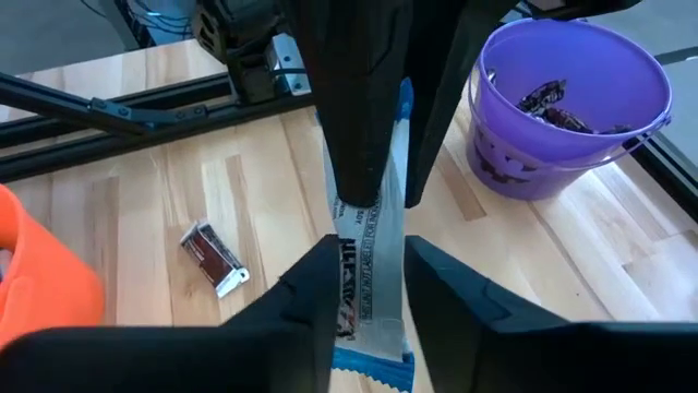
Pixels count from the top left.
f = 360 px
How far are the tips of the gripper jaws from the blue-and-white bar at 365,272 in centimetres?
1.3
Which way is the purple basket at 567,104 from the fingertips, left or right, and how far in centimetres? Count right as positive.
+21.5
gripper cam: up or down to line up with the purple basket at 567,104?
up
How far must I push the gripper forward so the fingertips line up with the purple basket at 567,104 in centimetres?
27.5
